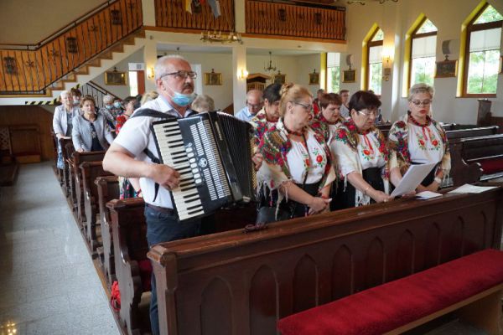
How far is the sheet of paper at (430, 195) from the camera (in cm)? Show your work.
Endpoints: (415, 196), (442, 194)
True size ≈ 14.3 cm
Size in pixels = √((442 - 415)² + (196 - 194)²) = 27 px
Focal length ≈ 400 px
Depth = focal length · true size / size in pixels = 400 · 14.3 / 27 = 211.9 cm
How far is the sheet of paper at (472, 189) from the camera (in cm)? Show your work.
Endpoints: (454, 189), (495, 188)
True size ≈ 24.3 cm
Size in pixels = √((495 - 454)² + (189 - 188)²) = 41 px
Depth = focal length · true size / size in pixels = 400 · 24.3 / 41 = 237.1 cm
